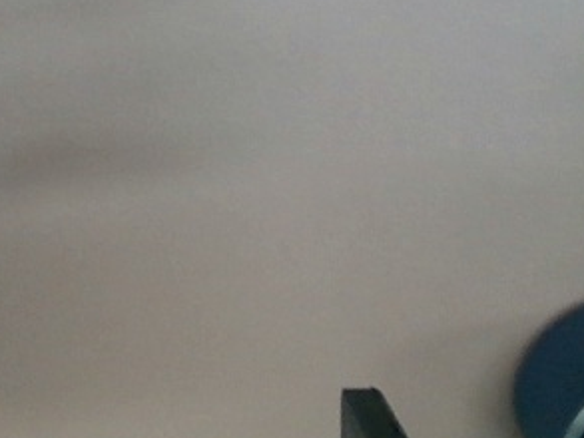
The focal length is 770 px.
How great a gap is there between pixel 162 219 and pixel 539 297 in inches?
11.11

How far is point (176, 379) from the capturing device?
0.597 meters

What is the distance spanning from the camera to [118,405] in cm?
60.1

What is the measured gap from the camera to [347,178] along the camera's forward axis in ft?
1.806

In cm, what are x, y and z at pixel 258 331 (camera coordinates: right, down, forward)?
(-2.7, 8.2, 59.0)

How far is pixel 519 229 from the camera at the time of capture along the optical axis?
0.584 metres

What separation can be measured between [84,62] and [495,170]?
0.293 meters

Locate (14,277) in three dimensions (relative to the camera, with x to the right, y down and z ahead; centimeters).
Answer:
(-20.0, 4.4, 54.6)

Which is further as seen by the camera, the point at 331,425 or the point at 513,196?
the point at 331,425

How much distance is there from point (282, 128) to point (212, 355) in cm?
18.3

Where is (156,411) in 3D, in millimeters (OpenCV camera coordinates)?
(-105, 147, 606)

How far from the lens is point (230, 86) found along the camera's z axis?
513 mm

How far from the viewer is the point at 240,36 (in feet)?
1.643

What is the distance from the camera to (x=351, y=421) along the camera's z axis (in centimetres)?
14.8

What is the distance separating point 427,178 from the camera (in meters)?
0.559

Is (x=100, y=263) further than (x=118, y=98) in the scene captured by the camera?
Yes

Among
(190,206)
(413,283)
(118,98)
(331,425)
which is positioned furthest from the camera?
(331,425)

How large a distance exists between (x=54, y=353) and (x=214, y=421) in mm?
134

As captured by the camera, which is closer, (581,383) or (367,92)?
(367,92)

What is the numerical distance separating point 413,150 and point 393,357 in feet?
0.537

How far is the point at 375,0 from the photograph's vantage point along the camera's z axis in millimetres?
504

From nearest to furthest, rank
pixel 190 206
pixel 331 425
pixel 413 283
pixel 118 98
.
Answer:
pixel 118 98, pixel 190 206, pixel 413 283, pixel 331 425

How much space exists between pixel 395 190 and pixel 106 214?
203 millimetres
